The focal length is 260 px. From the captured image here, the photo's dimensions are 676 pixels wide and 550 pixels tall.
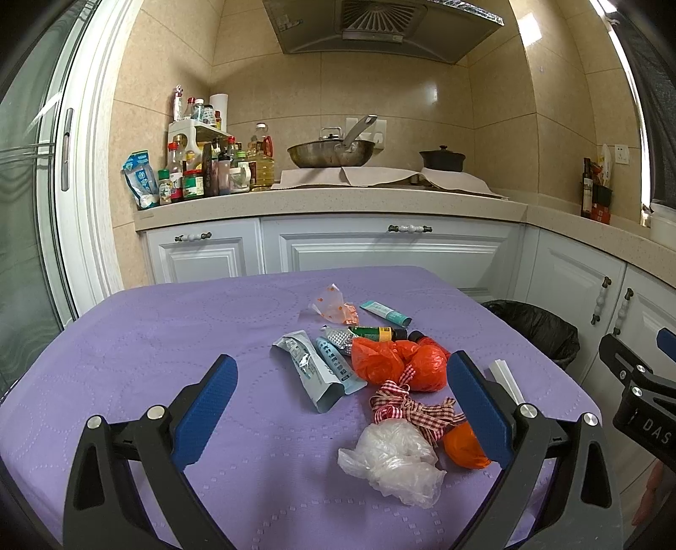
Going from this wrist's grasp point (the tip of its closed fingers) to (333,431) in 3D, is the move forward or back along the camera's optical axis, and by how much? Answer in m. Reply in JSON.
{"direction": "forward", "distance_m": 0.056}

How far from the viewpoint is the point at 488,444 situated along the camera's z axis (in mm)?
65

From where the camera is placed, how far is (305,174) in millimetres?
755

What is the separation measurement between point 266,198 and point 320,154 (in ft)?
0.94

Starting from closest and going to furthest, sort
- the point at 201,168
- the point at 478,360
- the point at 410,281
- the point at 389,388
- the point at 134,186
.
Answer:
the point at 389,388 < the point at 478,360 < the point at 410,281 < the point at 134,186 < the point at 201,168

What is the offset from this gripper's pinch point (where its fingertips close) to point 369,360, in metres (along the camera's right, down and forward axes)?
(0.024, 0.033, 0.094)

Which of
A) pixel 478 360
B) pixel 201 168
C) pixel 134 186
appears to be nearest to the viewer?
pixel 478 360

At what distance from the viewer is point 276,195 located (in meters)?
0.60

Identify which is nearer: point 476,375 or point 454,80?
point 476,375

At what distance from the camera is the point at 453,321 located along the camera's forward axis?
0.34 metres

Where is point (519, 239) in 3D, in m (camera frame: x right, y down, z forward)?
(0.564, -0.142, 0.677)

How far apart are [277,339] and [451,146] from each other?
1219 millimetres

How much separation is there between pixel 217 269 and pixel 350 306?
0.46m

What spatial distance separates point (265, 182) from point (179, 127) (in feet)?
1.31

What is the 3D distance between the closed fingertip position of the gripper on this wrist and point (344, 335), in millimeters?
150

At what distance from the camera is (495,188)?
3.106 ft

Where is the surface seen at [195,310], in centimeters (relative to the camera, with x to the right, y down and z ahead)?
(-24.4, 4.3, 38.1)

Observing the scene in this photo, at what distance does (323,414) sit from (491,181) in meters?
1.19

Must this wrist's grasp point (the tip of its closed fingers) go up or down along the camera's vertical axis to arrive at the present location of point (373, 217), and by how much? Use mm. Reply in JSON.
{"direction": "up", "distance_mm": 205}

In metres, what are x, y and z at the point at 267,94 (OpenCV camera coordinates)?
(-0.352, -0.894, 0.943)

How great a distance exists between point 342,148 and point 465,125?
0.77 metres

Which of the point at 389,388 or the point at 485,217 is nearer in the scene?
the point at 389,388

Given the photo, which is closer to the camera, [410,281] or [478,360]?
[478,360]

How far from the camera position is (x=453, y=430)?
15.9 cm

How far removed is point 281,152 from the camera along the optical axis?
1.06 metres

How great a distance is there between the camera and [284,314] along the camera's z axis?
37.4cm

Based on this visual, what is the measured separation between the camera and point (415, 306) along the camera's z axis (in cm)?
39.0
